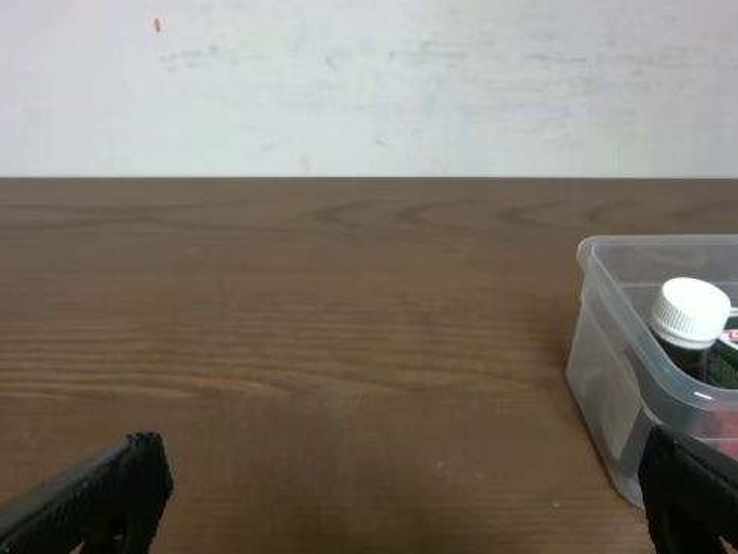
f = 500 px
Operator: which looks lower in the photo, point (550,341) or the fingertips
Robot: the fingertips
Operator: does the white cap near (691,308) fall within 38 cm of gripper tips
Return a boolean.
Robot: true
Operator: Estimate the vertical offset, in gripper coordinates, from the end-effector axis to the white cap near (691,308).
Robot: 3.9 cm down
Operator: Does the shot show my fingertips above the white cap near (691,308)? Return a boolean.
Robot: false
